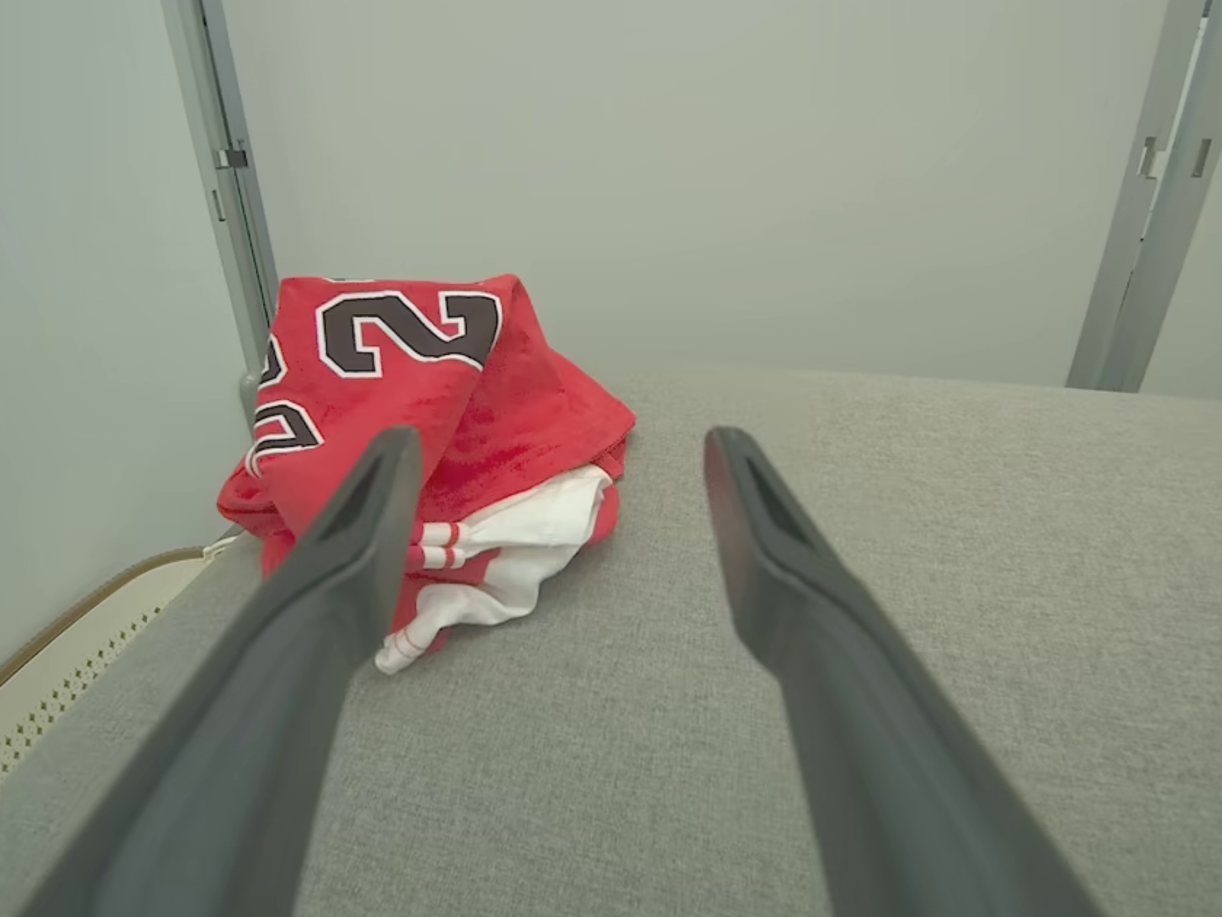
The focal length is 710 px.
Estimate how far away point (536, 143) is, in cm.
78.5
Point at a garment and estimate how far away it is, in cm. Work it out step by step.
Pixel: (431, 357)
Edges: (280, 294), (536, 595)
Size in the image = √((536 − 280)² + (595 − 294)²) = 395 px
True size ≈ 16.6 cm
Distance from the camera = focal length × true size / size in the image = 710 × 16.6 / 395 = 29.8 cm
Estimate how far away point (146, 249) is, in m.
0.694
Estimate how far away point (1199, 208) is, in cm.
64.3
